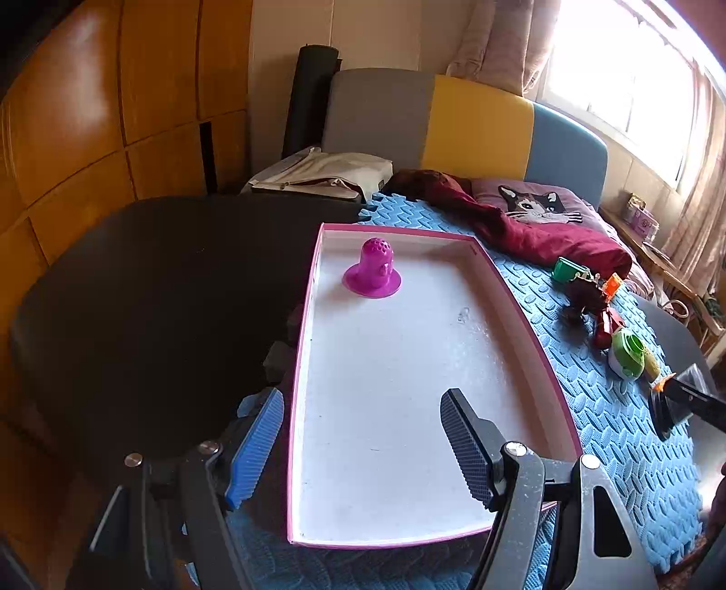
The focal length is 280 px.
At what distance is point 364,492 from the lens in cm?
13.9

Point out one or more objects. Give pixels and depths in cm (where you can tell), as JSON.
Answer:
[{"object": "dark table", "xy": [150, 290], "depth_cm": 27.7}, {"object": "purple perforated toy", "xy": [373, 268], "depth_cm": 25.2}, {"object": "pink-rimmed tray", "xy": [495, 312], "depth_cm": 26.0}, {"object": "maroon cloth", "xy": [536, 235], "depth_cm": 35.7}, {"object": "blue foam mat", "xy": [604, 409]}]

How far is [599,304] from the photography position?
0.24 m

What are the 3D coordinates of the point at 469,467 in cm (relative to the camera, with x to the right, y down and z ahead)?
(3.6, 5.0, 7.7)

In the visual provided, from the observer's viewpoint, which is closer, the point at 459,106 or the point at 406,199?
the point at 406,199

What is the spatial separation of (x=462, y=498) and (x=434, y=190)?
19.01 inches

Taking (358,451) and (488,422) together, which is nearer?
(488,422)

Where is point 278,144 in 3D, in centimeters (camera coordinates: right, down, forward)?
(-41.0, -85.9, 115.3)

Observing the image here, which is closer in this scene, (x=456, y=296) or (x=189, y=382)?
(x=189, y=382)

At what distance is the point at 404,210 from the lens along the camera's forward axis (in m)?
0.42

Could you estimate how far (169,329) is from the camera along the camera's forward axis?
0.23 meters

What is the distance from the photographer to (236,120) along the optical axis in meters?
0.96

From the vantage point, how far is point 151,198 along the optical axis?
0.53 metres

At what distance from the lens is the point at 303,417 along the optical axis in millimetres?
170

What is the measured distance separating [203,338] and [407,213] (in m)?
0.34

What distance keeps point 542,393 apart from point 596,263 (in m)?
0.32

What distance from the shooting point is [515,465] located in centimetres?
6.4

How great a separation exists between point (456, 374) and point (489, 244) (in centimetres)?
25.5
